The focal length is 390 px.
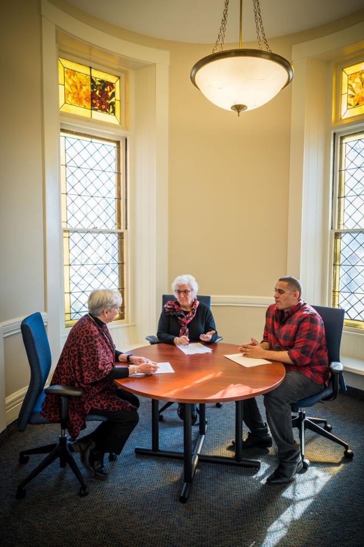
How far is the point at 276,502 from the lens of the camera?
7.26ft

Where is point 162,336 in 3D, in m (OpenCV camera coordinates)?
(-0.15, 0.51, 3.20)

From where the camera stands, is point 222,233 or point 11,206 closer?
point 11,206

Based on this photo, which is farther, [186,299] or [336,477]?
[186,299]

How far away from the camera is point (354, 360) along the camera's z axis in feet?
12.5

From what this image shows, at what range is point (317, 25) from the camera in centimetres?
388

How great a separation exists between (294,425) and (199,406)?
0.72m

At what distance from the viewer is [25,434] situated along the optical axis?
9.91 feet

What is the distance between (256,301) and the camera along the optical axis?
14.3 feet

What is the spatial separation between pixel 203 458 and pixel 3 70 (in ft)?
10.3

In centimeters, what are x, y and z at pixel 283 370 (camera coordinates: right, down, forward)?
(63, 60, 246)

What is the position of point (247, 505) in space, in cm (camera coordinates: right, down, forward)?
(36, 129, 219)

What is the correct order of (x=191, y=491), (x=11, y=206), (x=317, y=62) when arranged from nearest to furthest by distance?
(x=191, y=491) → (x=11, y=206) → (x=317, y=62)

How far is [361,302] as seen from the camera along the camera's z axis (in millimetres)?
3893

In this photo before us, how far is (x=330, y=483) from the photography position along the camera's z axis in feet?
7.84

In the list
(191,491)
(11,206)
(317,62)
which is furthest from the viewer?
(317,62)

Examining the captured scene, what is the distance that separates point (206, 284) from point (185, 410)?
7.50 ft

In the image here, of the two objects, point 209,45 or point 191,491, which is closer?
point 191,491

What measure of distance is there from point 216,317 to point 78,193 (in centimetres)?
201

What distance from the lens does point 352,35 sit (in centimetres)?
365

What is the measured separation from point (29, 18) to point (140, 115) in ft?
4.58

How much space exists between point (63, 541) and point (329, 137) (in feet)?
13.2

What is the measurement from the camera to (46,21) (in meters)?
3.34
